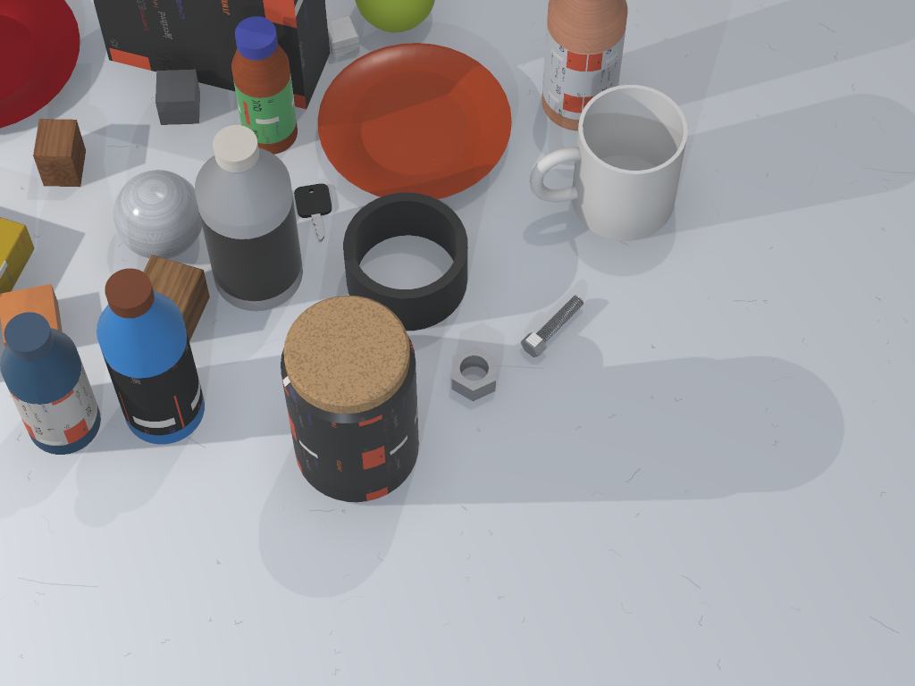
Q1. Tell me how far it is between the bottle at (248, 221) and the block at (342, 37). Round it. Tell me briefly.
A1. Approximately 26 cm.

Q2. The bottle at (248, 221) or the block at (342, 37), farther from camera? Tell me briefly.
A2. The block lies farther out.

Q3. Looking at this photo, what's the depth of the spot at (215, 79)? Round it. Tell me briefly.
A3. That's 148 cm.

